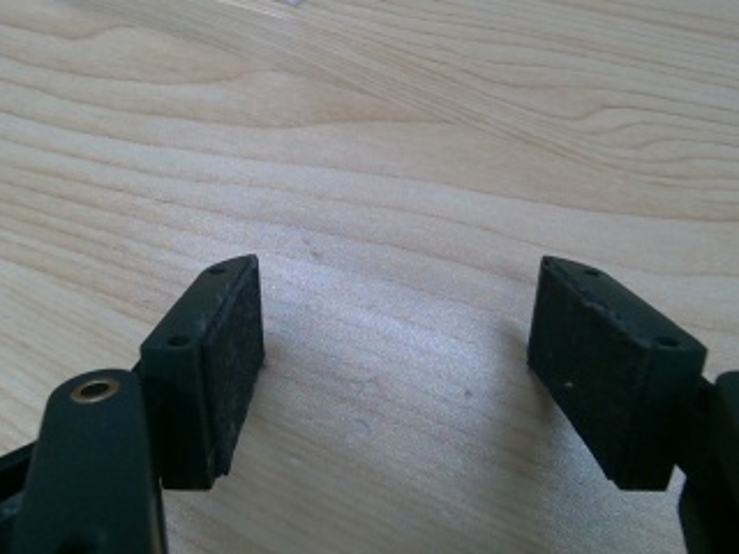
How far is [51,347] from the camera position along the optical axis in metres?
0.107

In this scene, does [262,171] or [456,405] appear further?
[262,171]

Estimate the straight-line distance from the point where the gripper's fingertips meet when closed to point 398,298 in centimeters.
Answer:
0.3

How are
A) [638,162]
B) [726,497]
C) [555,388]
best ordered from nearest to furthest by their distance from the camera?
[726,497] < [555,388] < [638,162]

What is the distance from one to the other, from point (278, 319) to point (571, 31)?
13.4 centimetres

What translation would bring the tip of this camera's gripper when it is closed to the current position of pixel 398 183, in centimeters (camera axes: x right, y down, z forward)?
(0.1, -3.1, 1.9)

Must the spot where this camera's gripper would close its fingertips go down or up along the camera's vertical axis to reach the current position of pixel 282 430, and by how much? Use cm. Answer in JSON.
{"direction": "down", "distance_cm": 2.5}

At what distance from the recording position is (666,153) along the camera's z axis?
5.48 inches

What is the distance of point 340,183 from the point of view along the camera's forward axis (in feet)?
0.430

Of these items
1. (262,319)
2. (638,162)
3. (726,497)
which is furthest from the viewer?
(638,162)

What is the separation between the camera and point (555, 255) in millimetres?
122

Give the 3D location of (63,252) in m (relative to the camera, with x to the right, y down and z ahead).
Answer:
(-0.074, -0.006, 0.119)

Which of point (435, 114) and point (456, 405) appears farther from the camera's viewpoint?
point (435, 114)

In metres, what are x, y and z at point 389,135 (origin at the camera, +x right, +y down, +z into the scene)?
(0.005, -0.039, 0.140)

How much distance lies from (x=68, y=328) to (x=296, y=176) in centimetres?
6.5

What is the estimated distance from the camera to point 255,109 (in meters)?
0.143

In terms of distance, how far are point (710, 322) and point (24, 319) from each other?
15.5cm

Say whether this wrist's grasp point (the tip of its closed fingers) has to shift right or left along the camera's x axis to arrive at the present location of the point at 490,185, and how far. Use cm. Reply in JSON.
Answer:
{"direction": "right", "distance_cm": 2.6}

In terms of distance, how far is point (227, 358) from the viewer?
2.94 inches

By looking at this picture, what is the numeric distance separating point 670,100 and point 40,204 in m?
0.178

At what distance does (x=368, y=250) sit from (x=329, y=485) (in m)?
0.054

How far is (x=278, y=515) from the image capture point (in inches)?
3.67

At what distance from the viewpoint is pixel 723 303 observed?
11.7 centimetres

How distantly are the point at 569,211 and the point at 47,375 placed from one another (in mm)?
127

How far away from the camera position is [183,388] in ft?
0.216

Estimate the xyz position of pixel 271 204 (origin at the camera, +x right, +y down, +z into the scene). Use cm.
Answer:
(-2.5, -1.9, 12.7)

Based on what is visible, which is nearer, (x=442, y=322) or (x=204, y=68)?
(x=442, y=322)
